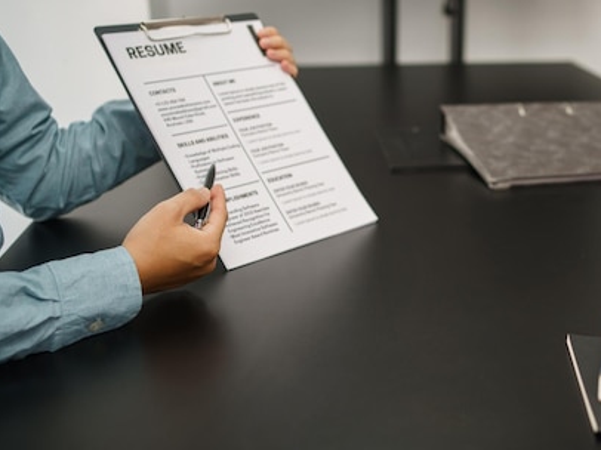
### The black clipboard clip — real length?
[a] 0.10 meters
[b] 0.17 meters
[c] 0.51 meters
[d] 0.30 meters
[a]

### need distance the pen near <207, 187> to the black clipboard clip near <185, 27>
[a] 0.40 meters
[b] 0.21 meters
[b]

